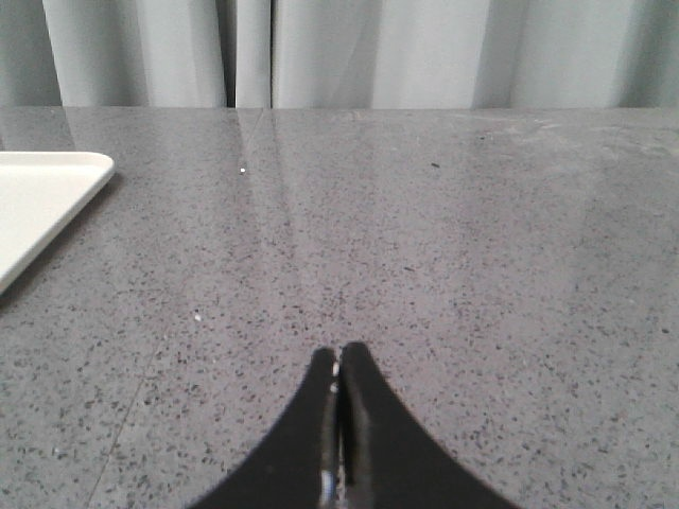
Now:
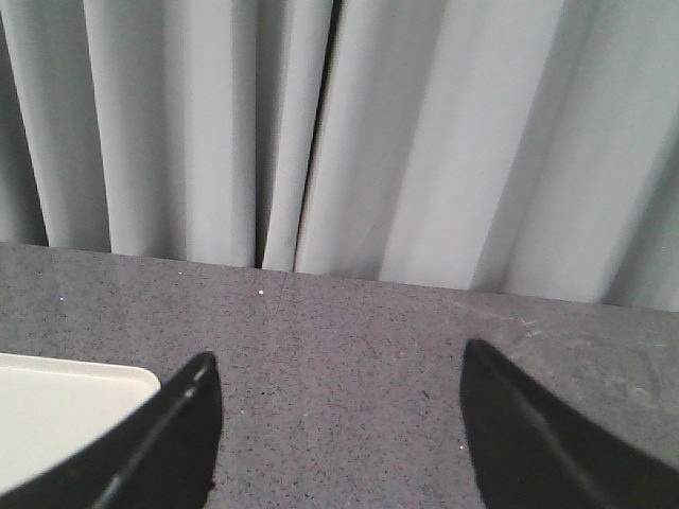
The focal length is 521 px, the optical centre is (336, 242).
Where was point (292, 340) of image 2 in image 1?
[273, 145]
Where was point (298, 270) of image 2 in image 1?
[276, 107]
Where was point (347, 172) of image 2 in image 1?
out of view
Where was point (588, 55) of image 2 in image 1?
out of view
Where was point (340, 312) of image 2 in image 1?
[326, 127]
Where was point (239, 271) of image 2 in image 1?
[208, 110]
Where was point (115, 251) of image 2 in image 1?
[66, 104]
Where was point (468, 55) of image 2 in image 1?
out of view
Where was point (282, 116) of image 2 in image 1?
out of view
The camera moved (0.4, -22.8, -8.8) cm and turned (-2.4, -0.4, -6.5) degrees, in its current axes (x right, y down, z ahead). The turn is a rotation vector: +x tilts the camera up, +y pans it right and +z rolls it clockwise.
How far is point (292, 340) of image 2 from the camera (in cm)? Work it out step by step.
In image 1: (273, 145)
Lens distortion: small
Corrected for the turn = (273, 145) rotated by (2.4, 0.4, 6.5) degrees = (289, 116)
Disparity in y = 116 - 340 = -224 px
Pixels from centre = 116 - 242 = -126 px
Depth = (focal length × move down - pixels from centre × move ahead) / disparity = (521 × (-22.8) - (-126) × (-8.8)) / (-224) = (-11878.8 - 1108.8) / (-224) = -12987.6 / (-224) = 58.0 cm
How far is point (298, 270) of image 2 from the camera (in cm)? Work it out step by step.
In image 1: (276, 107)
Lens distortion: small
Corrected for the turn = (276, 107) rotated by (2.4, 0.4, 6.5) degrees = (296, 78)
Disparity in y = 78 - 270 = -192 px
Pixels from centre = 78 - 242 = -164 px
Depth = (focal length × move down - pixels from centre × move ahead) / disparity = (521 × (-22.8) - (-164) × (-8.8)) / (-192) = (-11878.8 - 1443.2) / (-192) = -13322 / (-192) = 69.4 cm
